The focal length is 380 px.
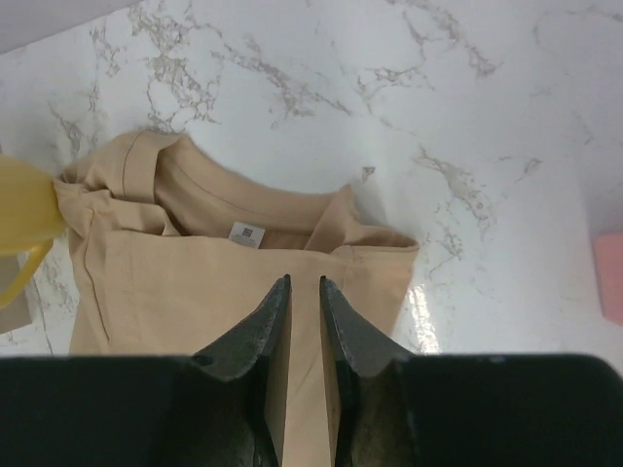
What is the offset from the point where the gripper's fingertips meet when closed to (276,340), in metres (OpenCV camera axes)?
(-0.006, 0.004, -0.060)

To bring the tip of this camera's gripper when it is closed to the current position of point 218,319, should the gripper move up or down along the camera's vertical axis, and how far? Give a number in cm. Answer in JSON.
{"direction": "down", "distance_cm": 4.3}

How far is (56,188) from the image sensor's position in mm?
291

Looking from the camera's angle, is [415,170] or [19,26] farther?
[19,26]

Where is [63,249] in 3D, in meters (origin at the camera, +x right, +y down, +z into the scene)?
(-0.207, 0.013, 0.318)

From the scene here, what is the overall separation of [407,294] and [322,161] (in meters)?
0.114

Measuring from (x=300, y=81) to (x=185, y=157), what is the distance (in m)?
0.103

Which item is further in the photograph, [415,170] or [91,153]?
[91,153]

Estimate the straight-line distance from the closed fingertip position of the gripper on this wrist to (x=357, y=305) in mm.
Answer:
118

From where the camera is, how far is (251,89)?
0.285 m

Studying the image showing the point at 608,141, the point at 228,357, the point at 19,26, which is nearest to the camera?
the point at 228,357

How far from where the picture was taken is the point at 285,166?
0.283 meters

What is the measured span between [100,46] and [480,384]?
0.367 m

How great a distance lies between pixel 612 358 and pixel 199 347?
0.288 metres

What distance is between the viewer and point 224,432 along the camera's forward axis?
1.96 inches

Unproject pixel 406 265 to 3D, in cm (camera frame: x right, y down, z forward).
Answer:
(6.6, 2.1, 25.8)

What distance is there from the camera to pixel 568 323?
0.256 m

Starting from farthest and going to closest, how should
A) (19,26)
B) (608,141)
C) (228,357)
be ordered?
1. (19,26)
2. (608,141)
3. (228,357)

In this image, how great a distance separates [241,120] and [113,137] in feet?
0.359

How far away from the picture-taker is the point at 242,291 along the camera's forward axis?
0.919 feet

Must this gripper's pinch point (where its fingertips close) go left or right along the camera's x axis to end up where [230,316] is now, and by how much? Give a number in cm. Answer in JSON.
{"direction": "left", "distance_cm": 5.7}

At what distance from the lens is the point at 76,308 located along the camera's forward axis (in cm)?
31.8

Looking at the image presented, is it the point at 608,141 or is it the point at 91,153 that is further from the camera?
the point at 91,153

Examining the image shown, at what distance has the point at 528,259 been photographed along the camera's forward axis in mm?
259

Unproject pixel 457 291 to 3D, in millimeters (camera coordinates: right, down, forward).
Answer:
(104, 40, 267)

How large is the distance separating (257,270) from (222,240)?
3.3 cm

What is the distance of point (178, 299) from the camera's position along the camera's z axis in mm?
283
